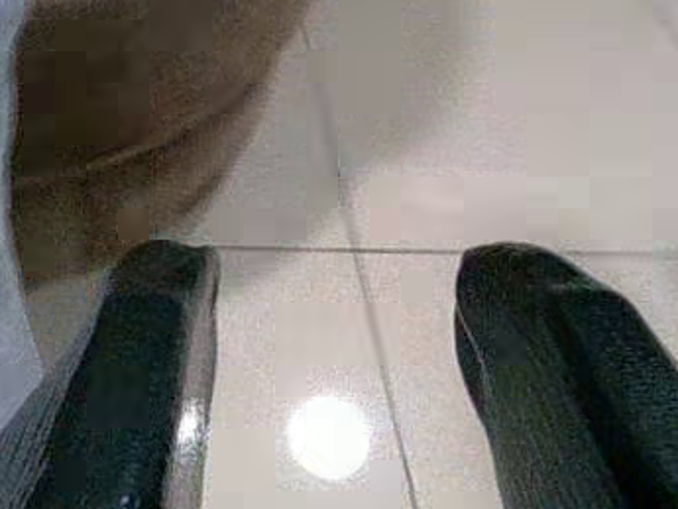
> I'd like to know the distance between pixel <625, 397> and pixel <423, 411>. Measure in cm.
64.4 centimeters
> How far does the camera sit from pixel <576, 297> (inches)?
3.1 inches
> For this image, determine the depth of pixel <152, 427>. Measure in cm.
6.2 centimeters
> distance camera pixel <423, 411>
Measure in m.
0.698 meters
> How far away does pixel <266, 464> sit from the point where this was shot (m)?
0.633 meters
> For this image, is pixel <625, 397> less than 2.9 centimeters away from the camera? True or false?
false
